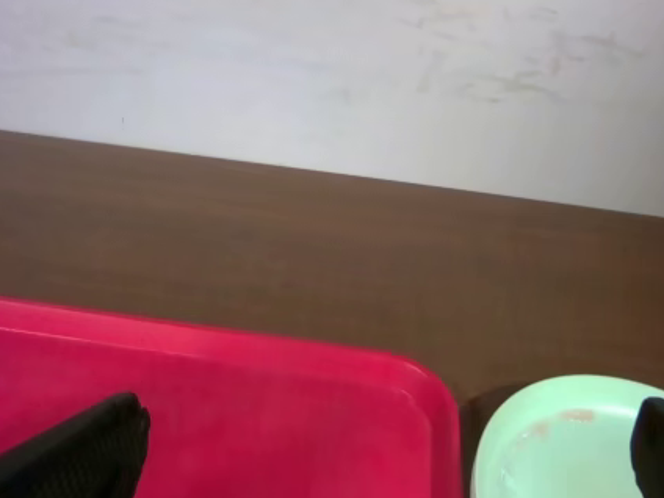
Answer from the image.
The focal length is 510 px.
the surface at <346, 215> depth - 21 inches.
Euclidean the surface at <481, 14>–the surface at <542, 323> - 13 inches.
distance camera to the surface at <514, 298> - 17 inches.
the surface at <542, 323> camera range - 15 inches.
